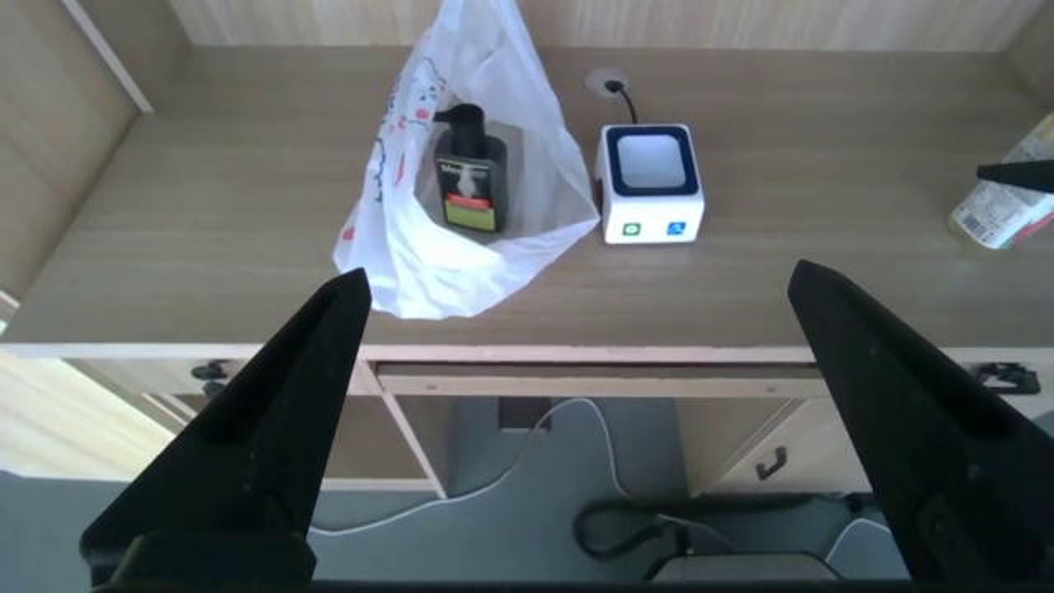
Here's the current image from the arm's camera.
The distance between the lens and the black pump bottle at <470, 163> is 19.4 in.
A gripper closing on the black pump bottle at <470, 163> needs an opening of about 2.5 in.
